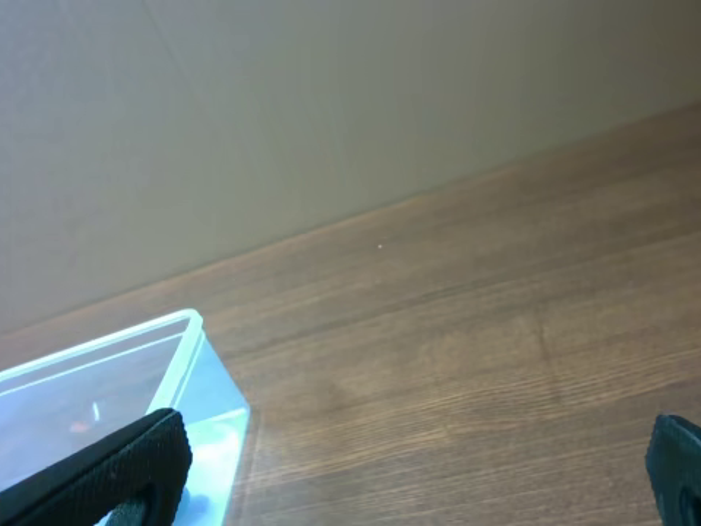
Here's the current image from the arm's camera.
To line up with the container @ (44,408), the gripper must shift left.
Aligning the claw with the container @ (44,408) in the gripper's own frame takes 0.292 m left and 0.185 m down.
